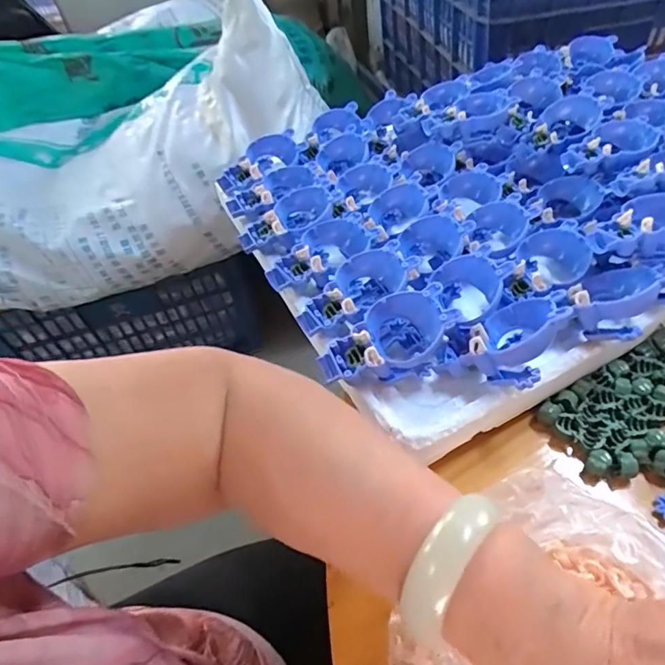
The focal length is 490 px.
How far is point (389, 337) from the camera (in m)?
0.33
